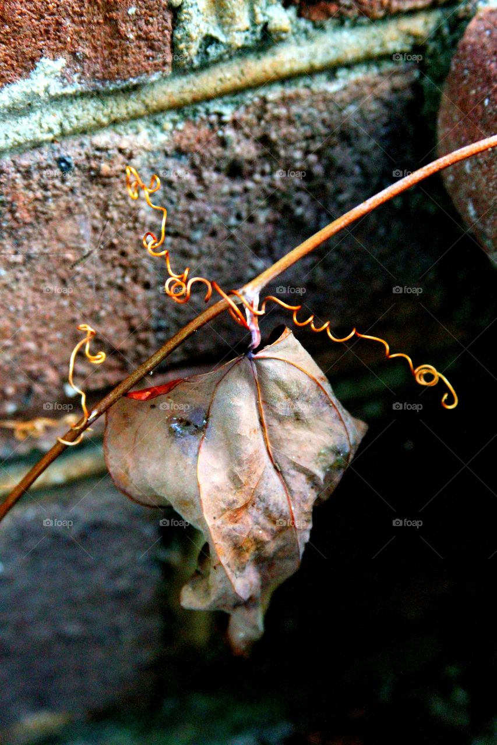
Who's closer to the camera, the dried leaf located at (236,470) or pixel (281,638)? Reply in plain English.
Pretty sure it's the dried leaf located at (236,470).
How far apart, point to point, are pixel (281,638) and the dried leaf located at (236,470)? [inches] Reply in plain English.
Roughly 3.6in in a straight line.
Checking: how far is pixel (477,436) from my camera right now? [inches] Reply in plain English.
It's about 10.1in away.
Distance of pixel (35,329) from the lens? [inches] Reply in plain English.
It's about 8.5in away.
